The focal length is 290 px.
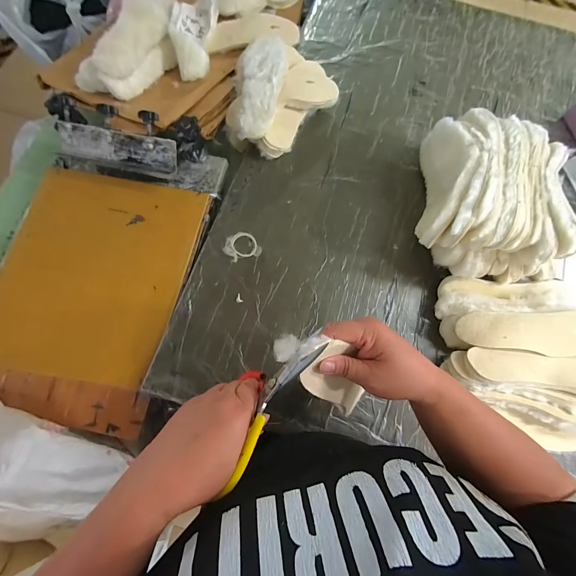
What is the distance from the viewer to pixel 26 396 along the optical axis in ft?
1.750

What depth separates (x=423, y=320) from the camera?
55.8 centimetres

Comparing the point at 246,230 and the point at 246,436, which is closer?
the point at 246,436

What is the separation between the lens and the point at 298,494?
235 millimetres

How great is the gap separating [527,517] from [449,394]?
10.4cm

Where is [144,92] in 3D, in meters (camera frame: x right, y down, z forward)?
(-0.312, -0.429, 0.629)

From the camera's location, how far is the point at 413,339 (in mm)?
549

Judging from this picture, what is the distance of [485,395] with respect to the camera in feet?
1.601

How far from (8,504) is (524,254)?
90.3 cm

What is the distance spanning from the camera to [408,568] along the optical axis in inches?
7.01

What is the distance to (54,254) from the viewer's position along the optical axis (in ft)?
1.928

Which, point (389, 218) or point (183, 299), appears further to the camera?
point (389, 218)

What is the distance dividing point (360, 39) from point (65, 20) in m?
0.823

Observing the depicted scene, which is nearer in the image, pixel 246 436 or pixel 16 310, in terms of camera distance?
pixel 246 436

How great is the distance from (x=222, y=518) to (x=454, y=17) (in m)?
1.172

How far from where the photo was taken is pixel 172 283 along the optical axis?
58.6cm

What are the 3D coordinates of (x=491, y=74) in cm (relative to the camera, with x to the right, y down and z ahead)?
(52.9, -55.5, 71.1)

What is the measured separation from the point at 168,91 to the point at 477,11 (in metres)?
0.866

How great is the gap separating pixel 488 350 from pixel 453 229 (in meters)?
0.230

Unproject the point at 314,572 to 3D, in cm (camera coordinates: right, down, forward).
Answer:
(1.7, 18.2, 19.2)

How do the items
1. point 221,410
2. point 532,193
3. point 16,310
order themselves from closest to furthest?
point 221,410, point 532,193, point 16,310

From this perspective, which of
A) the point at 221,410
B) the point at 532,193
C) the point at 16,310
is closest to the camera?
the point at 221,410

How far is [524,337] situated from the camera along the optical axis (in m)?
0.483
